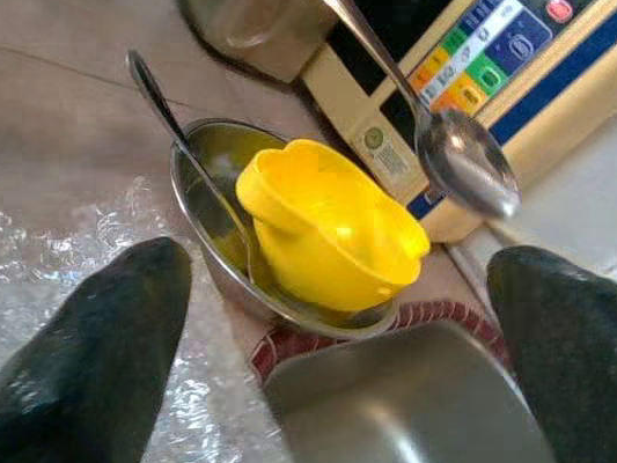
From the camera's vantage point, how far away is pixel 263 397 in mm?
160

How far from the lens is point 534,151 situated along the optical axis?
1.167 feet

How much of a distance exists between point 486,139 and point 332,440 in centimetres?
31.5

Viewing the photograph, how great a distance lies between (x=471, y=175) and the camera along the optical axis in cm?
22.7

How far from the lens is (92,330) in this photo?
65 mm

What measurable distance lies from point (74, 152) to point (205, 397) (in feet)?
0.53

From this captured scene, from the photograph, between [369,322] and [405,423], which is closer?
[369,322]

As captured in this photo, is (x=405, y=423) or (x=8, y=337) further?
(x=405, y=423)

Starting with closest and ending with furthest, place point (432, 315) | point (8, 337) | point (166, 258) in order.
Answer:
1. point (166, 258)
2. point (8, 337)
3. point (432, 315)

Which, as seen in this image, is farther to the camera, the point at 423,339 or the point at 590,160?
the point at 590,160

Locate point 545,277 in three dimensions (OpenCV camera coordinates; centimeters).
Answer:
(4.0, 0.8, 7.8)

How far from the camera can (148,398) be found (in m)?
0.08

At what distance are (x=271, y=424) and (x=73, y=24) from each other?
0.30 m

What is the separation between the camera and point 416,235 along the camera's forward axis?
1.006 ft

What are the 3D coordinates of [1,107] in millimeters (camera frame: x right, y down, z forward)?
(-149, -60, 230)

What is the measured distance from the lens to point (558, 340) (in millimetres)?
73

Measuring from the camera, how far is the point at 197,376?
146mm

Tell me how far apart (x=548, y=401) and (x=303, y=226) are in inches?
6.21

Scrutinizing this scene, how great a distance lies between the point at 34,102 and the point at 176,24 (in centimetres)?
21.7

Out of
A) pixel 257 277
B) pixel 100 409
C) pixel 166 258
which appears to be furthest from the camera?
pixel 257 277

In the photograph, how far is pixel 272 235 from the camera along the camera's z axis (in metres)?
0.24

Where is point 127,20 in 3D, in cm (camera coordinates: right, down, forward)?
(-14.2, -16.6, 37.3)

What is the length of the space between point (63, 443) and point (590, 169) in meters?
0.52
